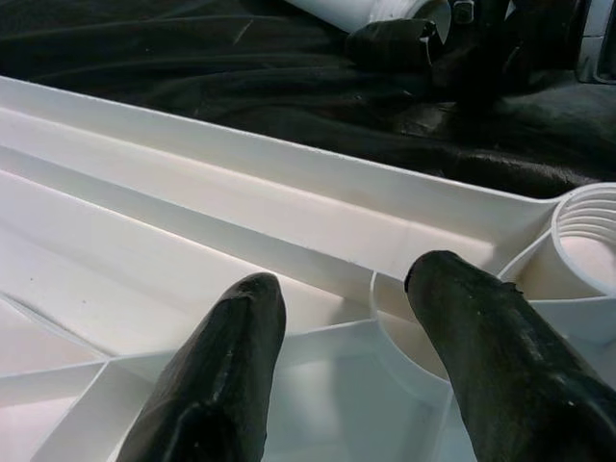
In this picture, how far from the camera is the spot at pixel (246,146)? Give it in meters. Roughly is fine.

0.18

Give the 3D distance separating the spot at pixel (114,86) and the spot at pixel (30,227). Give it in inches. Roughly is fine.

5

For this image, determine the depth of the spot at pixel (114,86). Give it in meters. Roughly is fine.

0.27

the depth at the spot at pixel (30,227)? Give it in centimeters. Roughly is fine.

19

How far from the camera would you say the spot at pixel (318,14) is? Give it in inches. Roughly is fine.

11

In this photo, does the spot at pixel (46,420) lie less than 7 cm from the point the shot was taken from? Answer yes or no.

no

